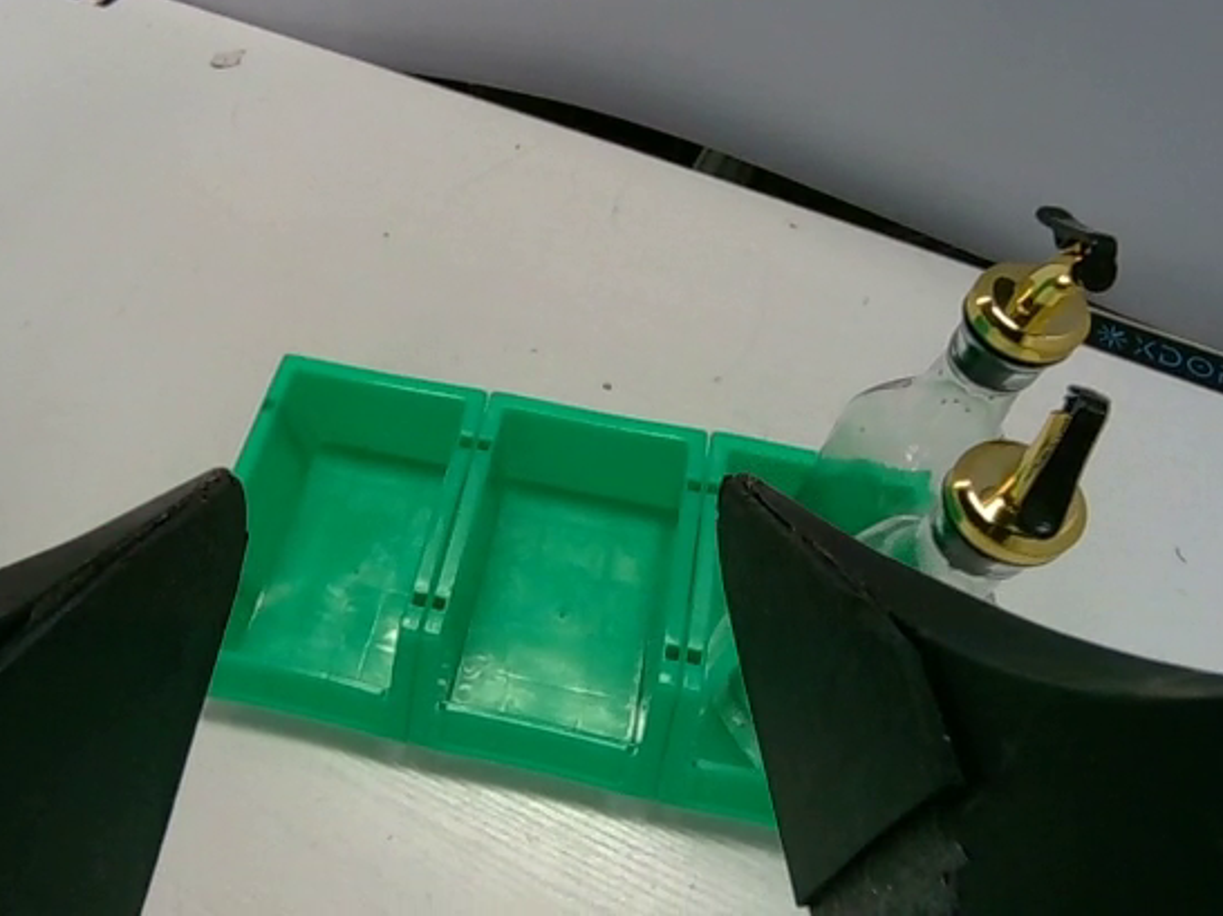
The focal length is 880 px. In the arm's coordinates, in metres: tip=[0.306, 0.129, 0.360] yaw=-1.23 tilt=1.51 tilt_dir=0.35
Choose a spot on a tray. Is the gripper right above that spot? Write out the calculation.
Tray: pixel (480, 493)
Where the gripper would land: (514, 835)
Gap right in the picture ≈ -0.018 m
Gap up in the picture ≈ 0.149 m
Picture right, in the arm's axes = (cos(yaw), sin(yaw)) = (cos(-1.23), sin(-1.23)) = (0.334, -0.942)
Picture up, in the arm's axes = (-sin(yaw), cos(yaw)) = (0.942, 0.334)
Move = gap right × picture right + gap up × picture up = -0.018 × (0.334, -0.942) + 0.149 × (0.942, 0.334) = (0.134, 0.067) m
Target = tip + move = (0.306, 0.129) + (0.134, 0.067) = (0.440, 0.196) m
Length of the move = √(0.134² + 0.067²) = 0.150 m
Lined up (within 0.02 m)? 0.150 ≥ 0.02, so no
